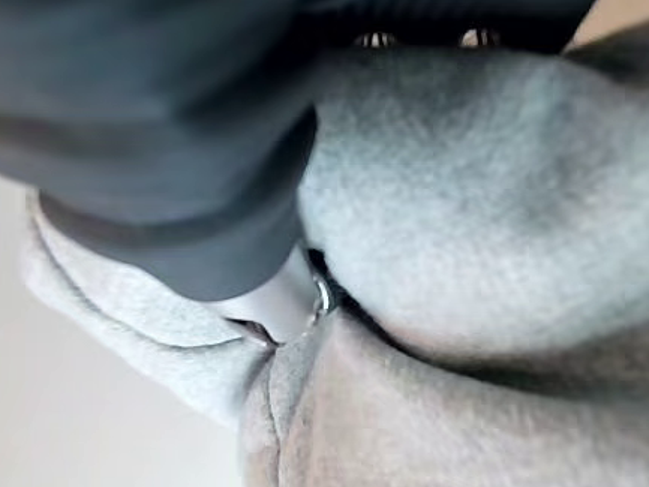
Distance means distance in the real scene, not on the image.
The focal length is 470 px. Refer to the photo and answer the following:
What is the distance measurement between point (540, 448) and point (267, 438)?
6.3 centimetres

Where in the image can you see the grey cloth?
(532, 397)

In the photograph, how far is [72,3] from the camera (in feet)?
0.149

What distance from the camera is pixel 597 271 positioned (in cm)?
7.8

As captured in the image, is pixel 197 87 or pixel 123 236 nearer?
pixel 197 87

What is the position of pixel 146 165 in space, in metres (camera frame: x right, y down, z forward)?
(-0.023, -0.010, 0.062)

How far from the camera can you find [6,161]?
0.216ft

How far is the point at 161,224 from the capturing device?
7.5 cm

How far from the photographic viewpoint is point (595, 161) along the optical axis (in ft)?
0.247

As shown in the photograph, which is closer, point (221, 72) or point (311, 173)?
point (221, 72)

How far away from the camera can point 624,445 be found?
0.075 m

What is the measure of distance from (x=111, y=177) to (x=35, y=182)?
1.3cm

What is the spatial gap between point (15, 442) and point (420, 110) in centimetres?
55.3

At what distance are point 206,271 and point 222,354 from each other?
0.128 ft

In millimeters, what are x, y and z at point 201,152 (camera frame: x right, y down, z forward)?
(-16, -12, 62)

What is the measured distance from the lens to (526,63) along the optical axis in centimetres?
7.7

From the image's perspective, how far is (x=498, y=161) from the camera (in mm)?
77
